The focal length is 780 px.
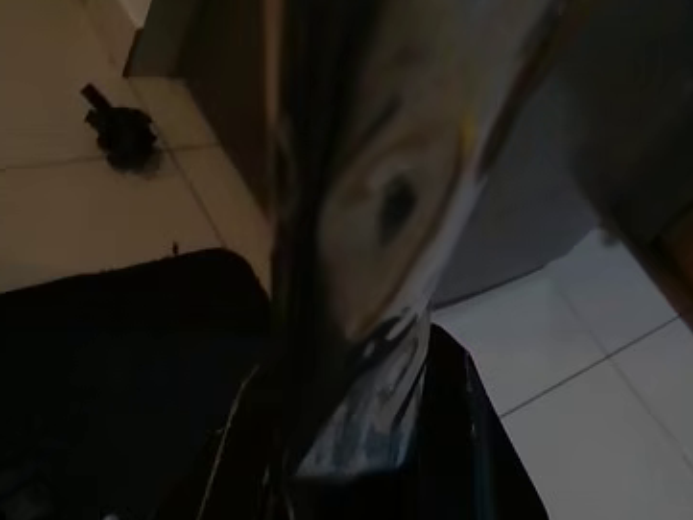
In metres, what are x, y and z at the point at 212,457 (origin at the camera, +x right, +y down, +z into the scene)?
(-0.013, 0.019, 0.076)

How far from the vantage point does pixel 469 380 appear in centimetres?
7.9

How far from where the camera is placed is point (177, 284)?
2.914 feet

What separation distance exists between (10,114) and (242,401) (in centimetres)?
95.8

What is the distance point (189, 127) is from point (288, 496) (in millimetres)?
1021

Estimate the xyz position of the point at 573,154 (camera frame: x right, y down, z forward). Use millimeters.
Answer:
(267, -124, 885)

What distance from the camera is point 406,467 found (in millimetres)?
72

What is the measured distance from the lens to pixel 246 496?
2.81 inches

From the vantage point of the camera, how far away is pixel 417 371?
0.223 feet

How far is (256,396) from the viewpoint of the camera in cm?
8.1

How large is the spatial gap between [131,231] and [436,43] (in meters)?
0.882

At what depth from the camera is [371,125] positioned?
0.209 ft

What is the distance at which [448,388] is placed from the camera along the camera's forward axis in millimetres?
77

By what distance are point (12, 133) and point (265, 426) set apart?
0.941 meters

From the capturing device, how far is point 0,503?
66.8 centimetres

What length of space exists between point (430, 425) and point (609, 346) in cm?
120.2

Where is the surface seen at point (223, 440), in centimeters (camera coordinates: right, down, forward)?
(-1.2, 1.8, 7.8)

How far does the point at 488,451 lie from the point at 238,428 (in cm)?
2.5
